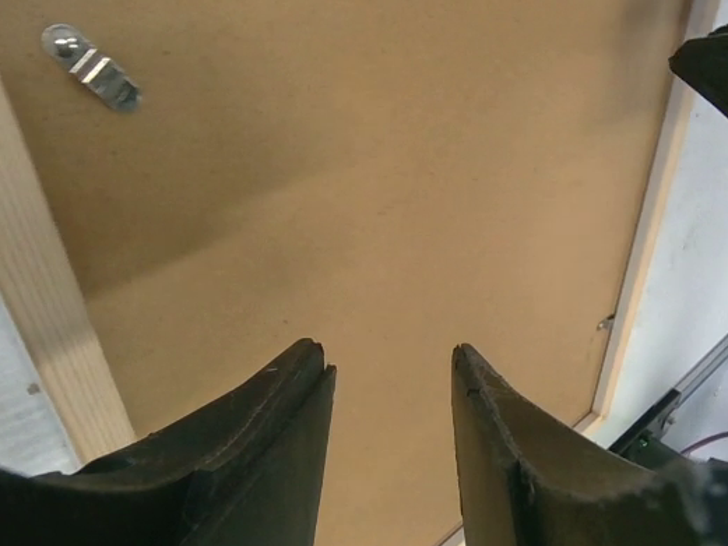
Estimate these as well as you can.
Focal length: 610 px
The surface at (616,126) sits 0.30 meters from the camera.
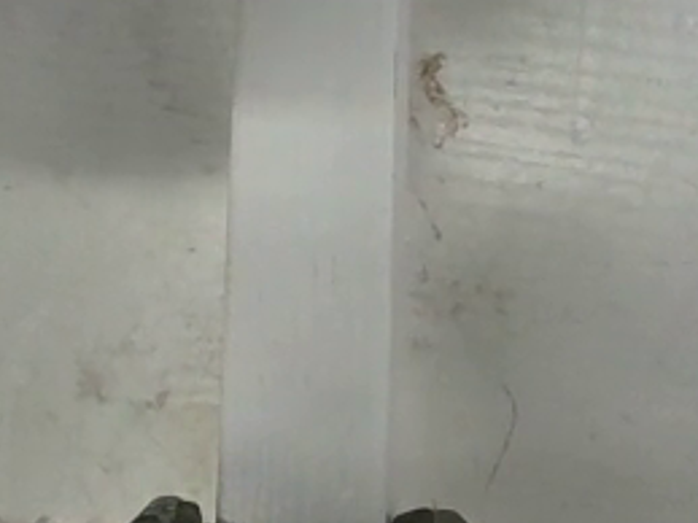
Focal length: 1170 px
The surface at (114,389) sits 0.22 meters from the camera.
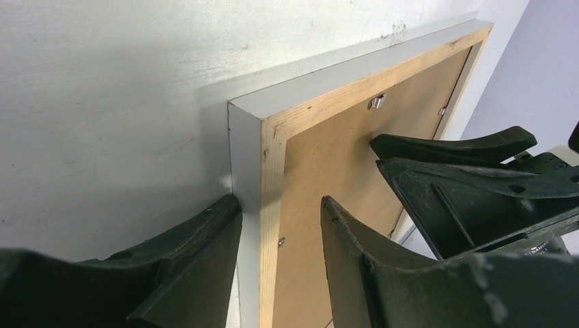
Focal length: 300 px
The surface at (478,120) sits 0.69 meters from the camera.
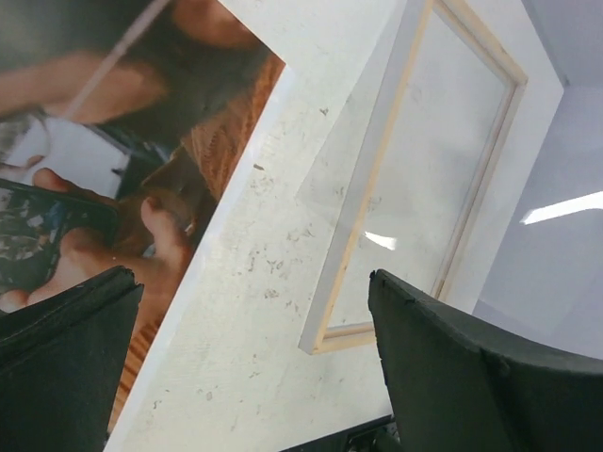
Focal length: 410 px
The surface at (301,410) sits 0.54 meters from the camera.
